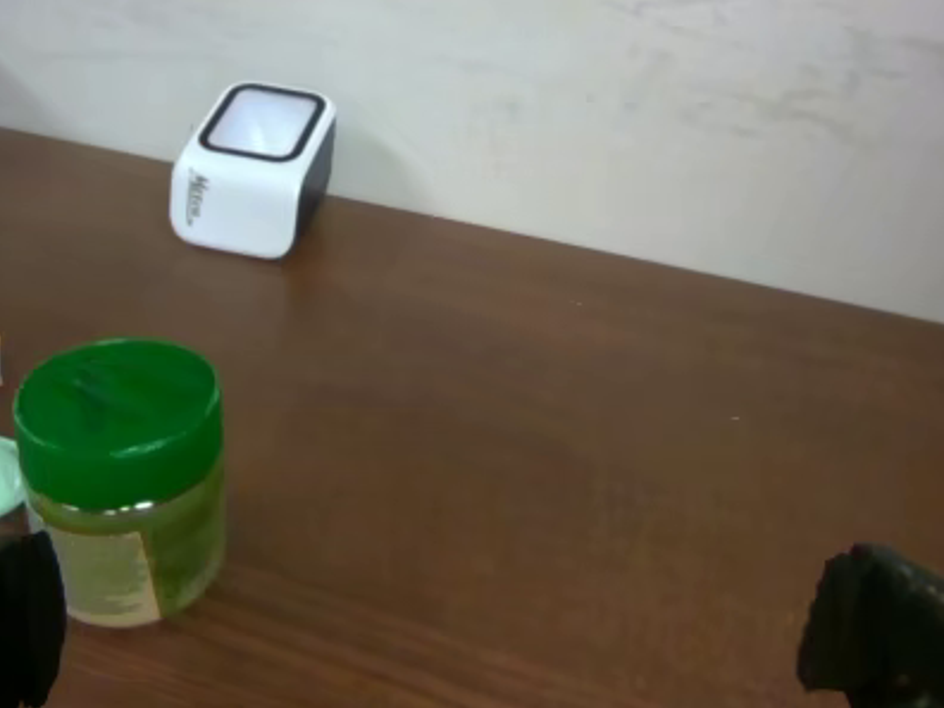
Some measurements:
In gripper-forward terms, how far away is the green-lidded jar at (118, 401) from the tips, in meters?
About 0.147 m
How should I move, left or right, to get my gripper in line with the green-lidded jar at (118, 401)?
Left
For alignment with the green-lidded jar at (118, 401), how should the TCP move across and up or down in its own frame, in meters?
0.104 m to the left and 0.066 m down
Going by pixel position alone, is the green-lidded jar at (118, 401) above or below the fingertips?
Above
